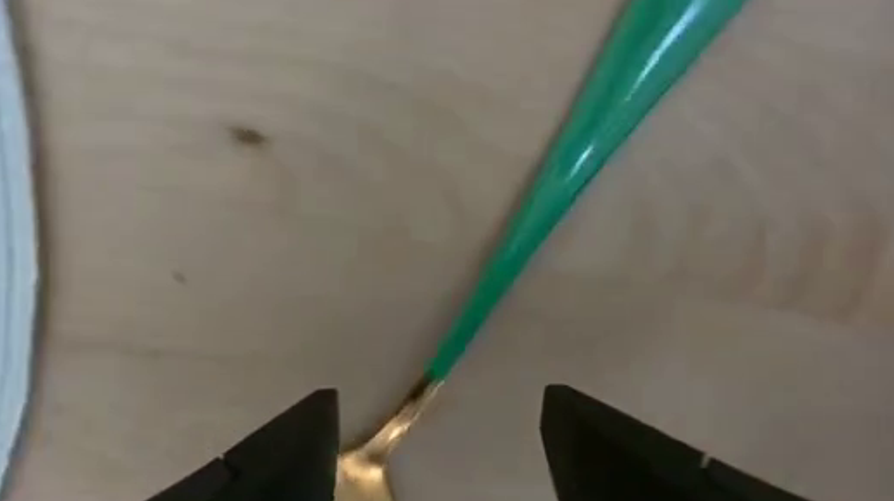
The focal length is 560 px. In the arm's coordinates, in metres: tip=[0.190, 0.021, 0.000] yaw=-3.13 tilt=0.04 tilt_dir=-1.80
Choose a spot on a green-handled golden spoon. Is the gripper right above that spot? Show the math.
Green-handled golden spoon: at (668, 26)
Where the gripper would land: (434, 381)
Offset right in the picture ≈ 0.040 m
Offset up in the picture ≈ 0.070 m
Picture right, in the arm's axes = (cos(yaw), sin(yaw)) = (cos(-3.13), sin(-3.13)) = (-1.000, -0.012)
Picture up, in the arm's axes = (-sin(yaw), cos(yaw)) = (0.012, -1.000)
Move = offset right × picture right + offset up × picture up = 0.040 × (-1.000, -0.012) + 0.070 × (0.012, -1.000) = (-0.039, -0.070) m
Target = tip + move = (0.190, 0.021) + (-0.039, -0.070) = (0.151, -0.049) m
Length of the move = √((-0.039)² + (-0.070)²) = 0.080 m
Lined up (within 0.02 m)? 0.080 ≥ 0.02, so no
